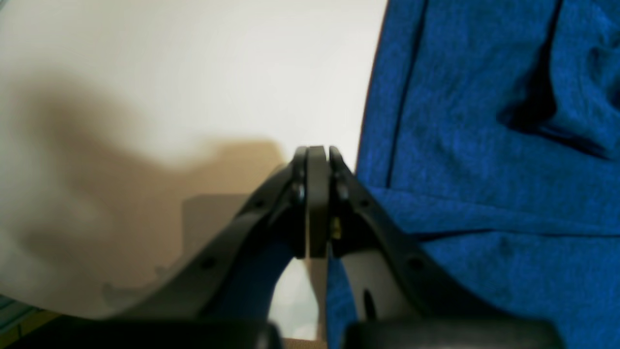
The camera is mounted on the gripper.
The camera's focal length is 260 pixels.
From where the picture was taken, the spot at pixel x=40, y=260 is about 17.4 centimetres away.
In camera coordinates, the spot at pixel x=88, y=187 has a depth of 16.4 centimetres.
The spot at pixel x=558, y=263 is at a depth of 13.2 centimetres.
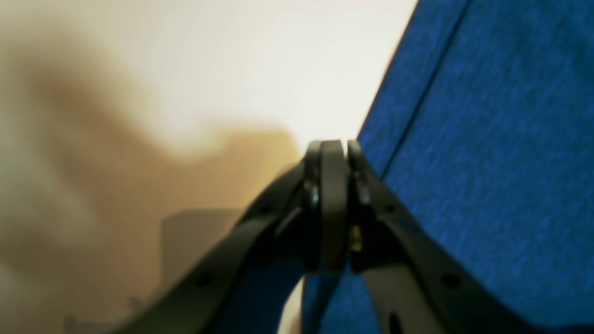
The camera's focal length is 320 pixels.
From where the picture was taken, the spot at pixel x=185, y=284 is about 6.4 centimetres away.
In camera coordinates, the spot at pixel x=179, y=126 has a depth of 15.7 centimetres.
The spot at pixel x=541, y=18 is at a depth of 12.6 centimetres.
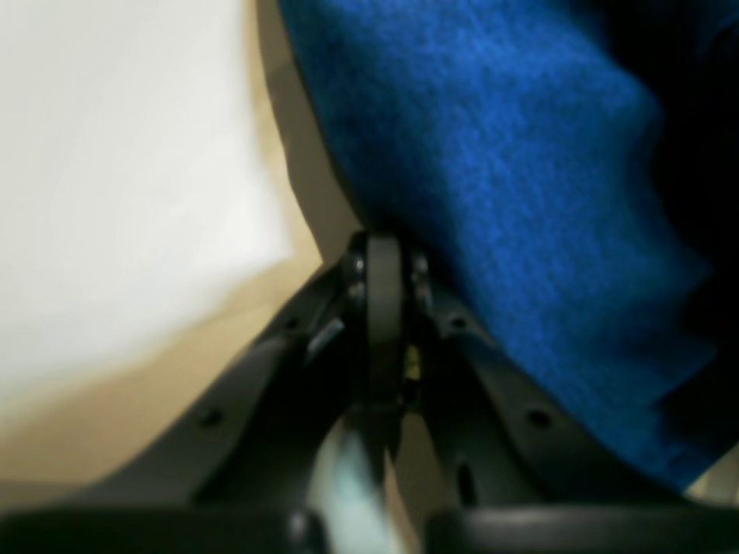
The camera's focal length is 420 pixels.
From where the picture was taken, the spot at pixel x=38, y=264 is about 9.8 centimetres away.
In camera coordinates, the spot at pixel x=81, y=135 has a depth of 10.5 centimetres.
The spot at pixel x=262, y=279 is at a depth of 11.6 centimetres.
